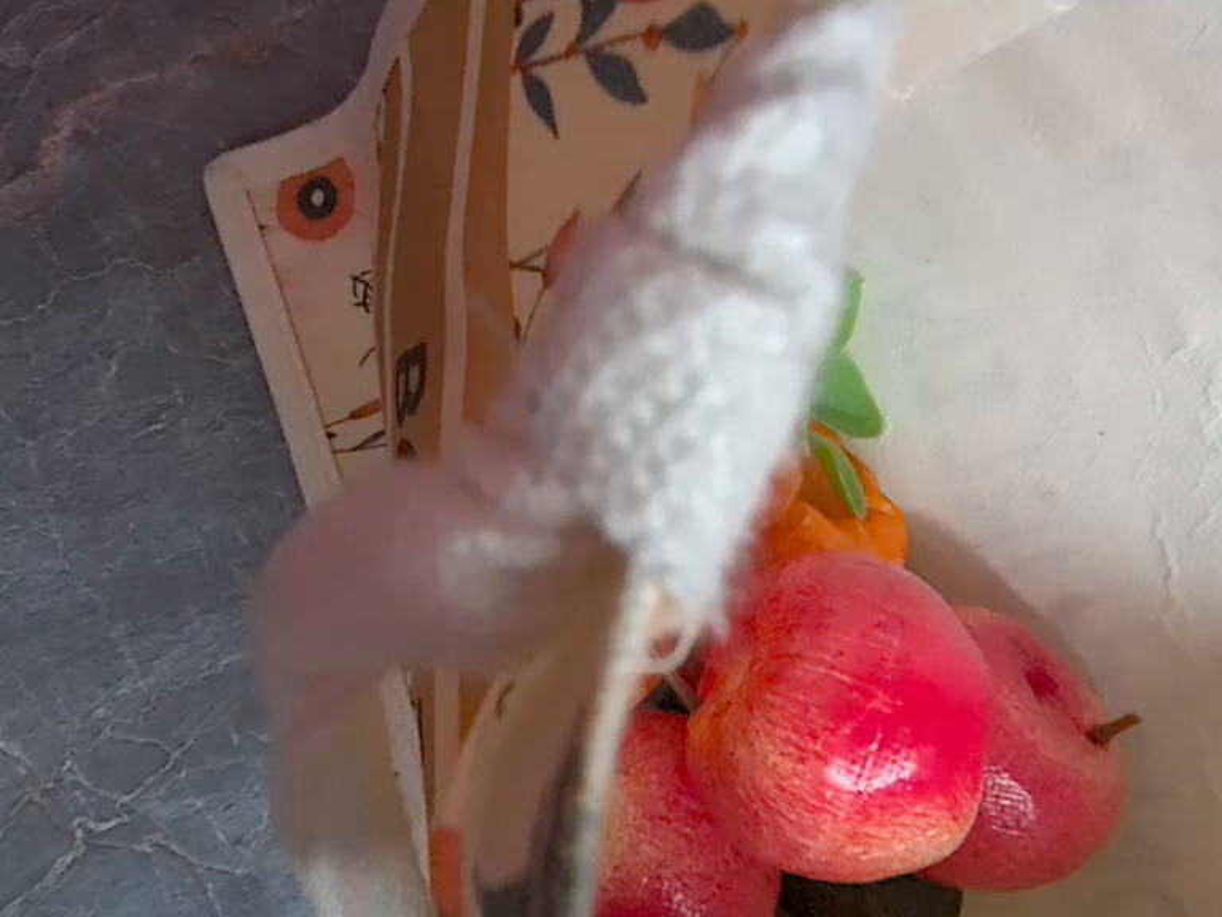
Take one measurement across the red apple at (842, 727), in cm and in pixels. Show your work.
Real span ≈ 5.9 cm
Edge pixels: (803, 874), (888, 562)
Span in pixels = sqrt((888 - 803)^2 + (874 - 562)^2) = 323 px
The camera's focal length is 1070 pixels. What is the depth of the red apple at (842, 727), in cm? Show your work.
Distance from the camera = focal length * real span / span in pixels = 1070 * 5.9 / 323 = 19.5 cm
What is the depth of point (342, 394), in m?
0.32
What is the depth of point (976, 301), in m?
0.28
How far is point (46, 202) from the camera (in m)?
0.31
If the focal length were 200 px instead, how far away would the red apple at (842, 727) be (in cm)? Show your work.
Distance from the camera = focal length * real span / span in pixels = 200 * 5.9 / 323 = 3.7 cm
